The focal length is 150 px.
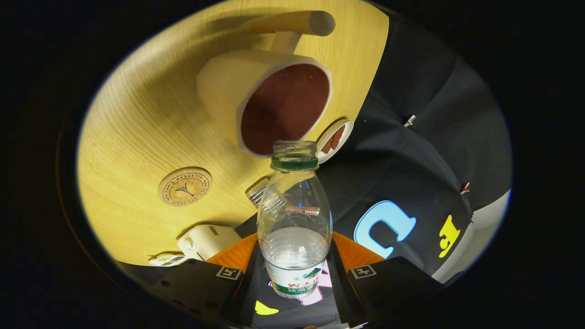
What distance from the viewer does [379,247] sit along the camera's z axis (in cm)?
50.5

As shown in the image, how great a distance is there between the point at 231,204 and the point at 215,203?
6.2 cm

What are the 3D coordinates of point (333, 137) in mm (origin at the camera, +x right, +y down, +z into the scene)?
(125, -127, 477)

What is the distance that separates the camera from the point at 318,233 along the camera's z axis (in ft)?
0.316

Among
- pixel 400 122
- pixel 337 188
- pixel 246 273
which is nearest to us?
pixel 246 273

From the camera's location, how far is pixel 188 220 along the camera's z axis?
9.82 inches

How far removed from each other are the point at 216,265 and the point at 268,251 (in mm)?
44

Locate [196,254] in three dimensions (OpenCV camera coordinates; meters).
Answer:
(-0.214, 0.205, 0.215)

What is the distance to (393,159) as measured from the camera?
27.31 inches

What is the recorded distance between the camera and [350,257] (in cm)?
8.5

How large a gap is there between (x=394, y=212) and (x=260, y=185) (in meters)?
0.615

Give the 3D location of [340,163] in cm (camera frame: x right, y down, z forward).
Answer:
(20.8, -3.6, 68.9)

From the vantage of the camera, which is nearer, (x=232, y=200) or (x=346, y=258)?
(x=346, y=258)

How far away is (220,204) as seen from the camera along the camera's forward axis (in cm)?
31.5

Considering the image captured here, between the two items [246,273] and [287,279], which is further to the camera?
[287,279]

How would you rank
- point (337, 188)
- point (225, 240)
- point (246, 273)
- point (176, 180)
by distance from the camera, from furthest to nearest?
point (337, 188) > point (225, 240) > point (176, 180) > point (246, 273)

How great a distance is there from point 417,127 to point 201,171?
103.9cm

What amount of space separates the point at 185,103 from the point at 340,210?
2.059ft

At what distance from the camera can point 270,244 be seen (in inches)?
3.85

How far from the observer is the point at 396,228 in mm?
533

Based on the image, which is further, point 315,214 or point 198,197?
point 198,197

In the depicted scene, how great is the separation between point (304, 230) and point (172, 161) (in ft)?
0.620

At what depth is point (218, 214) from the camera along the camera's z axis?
1.093 ft
